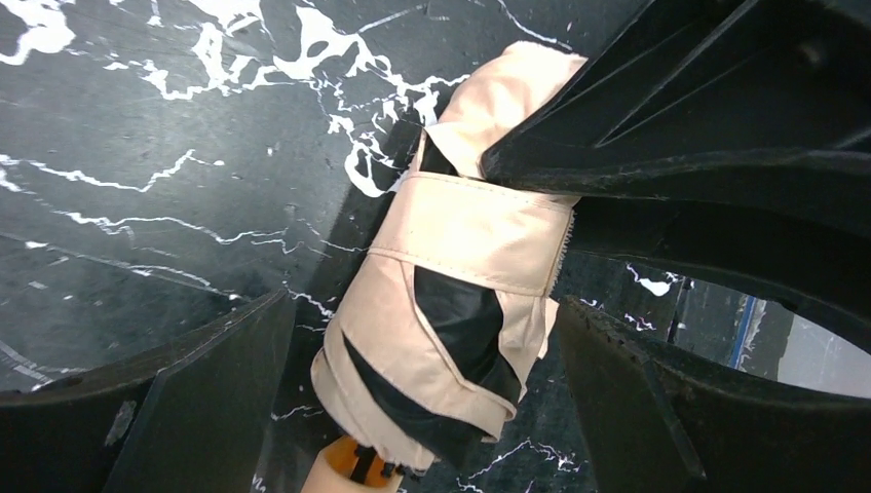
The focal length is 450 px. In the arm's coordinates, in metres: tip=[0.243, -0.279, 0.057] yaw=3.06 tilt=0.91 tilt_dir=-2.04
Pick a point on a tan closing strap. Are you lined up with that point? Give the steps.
Tan closing strap: pixel (466, 228)
Where the gripper would land if lowered straight down: (420, 303)
Gap right in the picture ≈ 0.006 m
Gap up in the picture ≈ 0.026 m
Picture right, in the arm's axes = (cos(yaw), sin(yaw)) = (cos(3.06), sin(3.06)) = (-0.997, 0.082)
Picture up, in the arm's axes = (-sin(yaw), cos(yaw)) = (-0.082, -0.997)
Move = gap right × picture right + gap up × picture up = 0.006 × (-0.997, 0.082) + 0.026 × (-0.082, -0.997) = (-0.008, -0.025) m
Target = tip + move = (0.243, -0.279) + (-0.008, -0.025) = (0.235, -0.304) m
Length of the move = √((-0.008)² + (-0.025)²) = 0.026 m
Lined up (within 0.02 m)? 0.026 ≥ 0.02, so no
